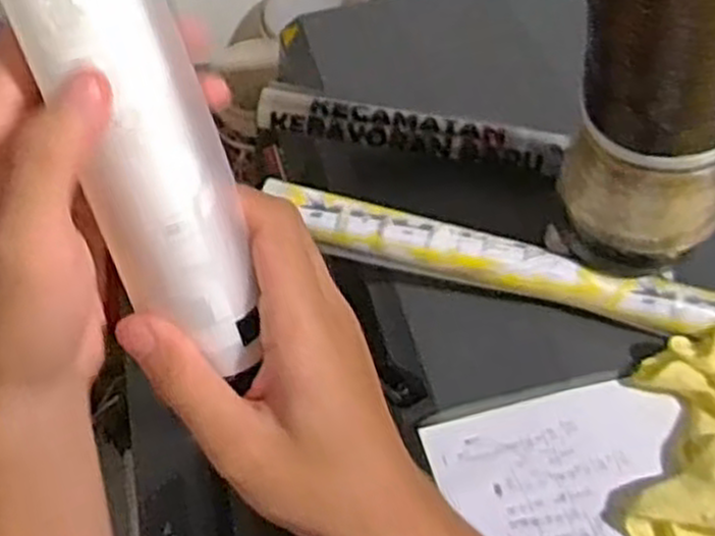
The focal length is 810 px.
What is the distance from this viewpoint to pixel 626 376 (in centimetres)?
68.0

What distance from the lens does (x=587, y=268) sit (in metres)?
0.692

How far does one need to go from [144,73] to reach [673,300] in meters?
0.551

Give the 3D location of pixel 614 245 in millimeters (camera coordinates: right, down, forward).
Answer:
(202, -20, 660)

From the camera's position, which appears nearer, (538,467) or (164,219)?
(164,219)

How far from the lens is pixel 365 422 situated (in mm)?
307

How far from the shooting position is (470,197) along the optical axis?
781mm

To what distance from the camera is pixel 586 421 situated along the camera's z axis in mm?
661

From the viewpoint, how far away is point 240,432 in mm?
296

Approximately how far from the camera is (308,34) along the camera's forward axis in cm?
94.2

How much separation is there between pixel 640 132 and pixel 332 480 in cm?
36.3

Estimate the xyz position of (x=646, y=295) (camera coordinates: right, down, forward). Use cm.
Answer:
(23.8, 2.1, 69.6)

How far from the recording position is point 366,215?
69.3 cm

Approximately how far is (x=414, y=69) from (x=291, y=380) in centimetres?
69.8

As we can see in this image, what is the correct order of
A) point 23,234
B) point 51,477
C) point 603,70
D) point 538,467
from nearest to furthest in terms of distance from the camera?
point 23,234
point 51,477
point 603,70
point 538,467

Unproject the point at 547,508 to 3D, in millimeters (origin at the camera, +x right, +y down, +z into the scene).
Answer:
(137, 174, 618)

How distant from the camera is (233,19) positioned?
1498mm

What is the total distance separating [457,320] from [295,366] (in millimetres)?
434

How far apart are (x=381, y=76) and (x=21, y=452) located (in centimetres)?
72.0

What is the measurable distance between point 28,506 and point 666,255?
1.706 ft

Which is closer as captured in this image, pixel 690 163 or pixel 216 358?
pixel 216 358

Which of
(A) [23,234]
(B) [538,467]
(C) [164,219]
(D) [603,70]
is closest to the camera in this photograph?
(A) [23,234]
